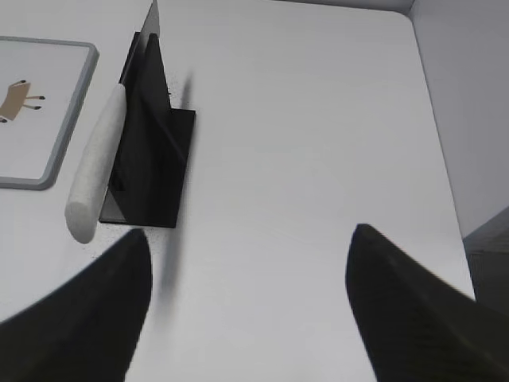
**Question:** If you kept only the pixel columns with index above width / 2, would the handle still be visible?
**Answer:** no

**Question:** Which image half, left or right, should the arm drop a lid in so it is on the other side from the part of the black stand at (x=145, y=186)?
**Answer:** right

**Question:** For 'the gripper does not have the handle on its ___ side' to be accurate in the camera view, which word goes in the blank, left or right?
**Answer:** right

